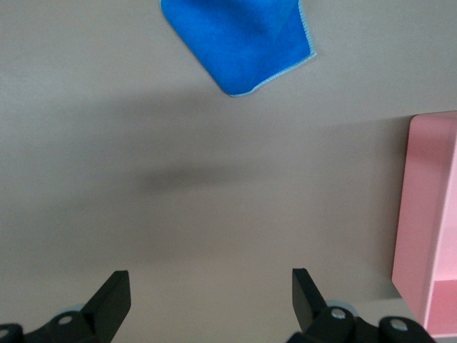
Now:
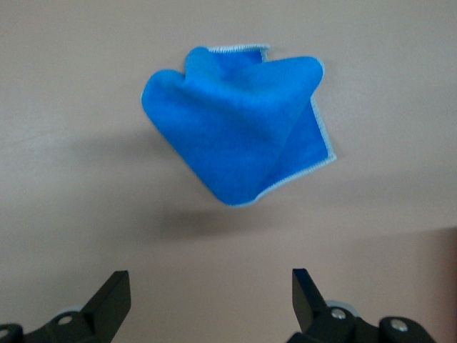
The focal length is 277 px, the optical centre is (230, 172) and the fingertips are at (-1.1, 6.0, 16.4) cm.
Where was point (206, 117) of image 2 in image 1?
[214, 16]
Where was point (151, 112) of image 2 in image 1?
[169, 13]
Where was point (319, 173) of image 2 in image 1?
[303, 69]
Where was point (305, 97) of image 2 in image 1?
out of view
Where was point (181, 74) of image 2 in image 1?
out of view
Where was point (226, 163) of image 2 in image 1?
[230, 57]
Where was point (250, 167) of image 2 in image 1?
[248, 59]
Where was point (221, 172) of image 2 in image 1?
[225, 65]
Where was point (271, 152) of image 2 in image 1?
[265, 44]
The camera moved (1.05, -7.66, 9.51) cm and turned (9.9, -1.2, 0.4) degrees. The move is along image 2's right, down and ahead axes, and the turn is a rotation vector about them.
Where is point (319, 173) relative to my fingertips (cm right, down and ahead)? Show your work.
Match in image 1: (303, 69)
Lens distortion: small
With the camera's turn undone = (303, 69) rotated by (-9.9, 1.2, -0.4) degrees = (305, 120)
Parallax in y = 120 − 173 = -53 px
Pixels from centre = 120 − 172 = -52 px
Depth = (focal length × move down − pixels from centre × move ahead) ÷ parallax = (277 × (-7.66) − (-52) × 9.51) ÷ (-53) = (-2121.82 − (-494.52)) ÷ (-53) = -1627.3 ÷ (-53) = 30.7 cm
Right of the camera = (x − centre x) × depth ÷ focal length = (319 − 230) × 30.7 ÷ 277 = 9.9 cm
Down from the camera = (y − centre y) × depth ÷ focal length = (173 − 172) × 30.7 ÷ 277 = 0.1 cm
From the fingertips = (right, down, depth) − fingertips = (9.9, 0.1, 30.7) − (-1.1, 6.0, 16.4) = (11.0, -5.9, 14.3) cm
Between the fingers? no
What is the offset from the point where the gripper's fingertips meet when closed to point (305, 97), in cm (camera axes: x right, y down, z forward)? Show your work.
Match in image 1: out of view, so can't triangulate
Depth by eye ≈ 24.5 cm
Right of the camera = (x − centre x) × depth ÷ focal length = (305 − 230) × 24.5 ÷ 277 = 6.6 cm
Down from the camera = (y − centre y) × depth ÷ focal length = (97 − 172) × 24.5 ÷ 277 = -6.6 cm
From the fingertips = (right, down, depth) − fingertips = (6.6, -6.6, 24.5) − (-1.1, 6.0, 16.4) = (7.7, -12.6, 8.1) cm
Between the fingers? no
